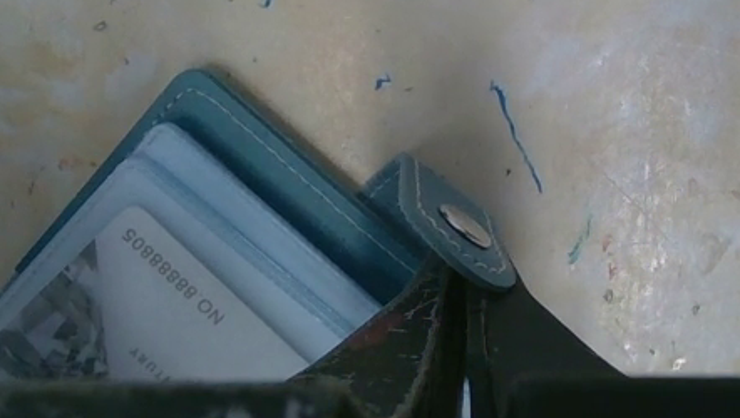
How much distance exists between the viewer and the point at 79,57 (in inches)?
6.03

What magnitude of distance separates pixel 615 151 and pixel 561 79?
0.061 ft

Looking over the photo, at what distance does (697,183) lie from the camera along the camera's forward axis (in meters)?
0.142

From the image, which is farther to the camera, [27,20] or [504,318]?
[27,20]

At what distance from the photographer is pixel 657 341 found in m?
0.152

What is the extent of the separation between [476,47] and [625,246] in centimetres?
5.2

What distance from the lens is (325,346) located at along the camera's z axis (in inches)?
5.96

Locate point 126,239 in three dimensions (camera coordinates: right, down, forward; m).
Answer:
(-0.047, 0.006, 0.152)

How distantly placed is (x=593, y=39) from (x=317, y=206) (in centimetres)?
6.5

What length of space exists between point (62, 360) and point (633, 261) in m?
0.118

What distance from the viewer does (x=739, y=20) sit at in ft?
0.433

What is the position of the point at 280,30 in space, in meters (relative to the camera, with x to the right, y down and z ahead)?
(-0.017, -0.036, 0.146)

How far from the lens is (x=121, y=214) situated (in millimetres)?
151

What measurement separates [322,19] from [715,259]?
0.314ft

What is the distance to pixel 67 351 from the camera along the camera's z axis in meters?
0.158

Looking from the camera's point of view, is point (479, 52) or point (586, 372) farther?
point (479, 52)

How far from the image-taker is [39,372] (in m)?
0.160

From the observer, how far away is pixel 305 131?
0.494 feet

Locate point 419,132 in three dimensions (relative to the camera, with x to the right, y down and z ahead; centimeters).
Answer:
(1.0, -1.6, 14.7)
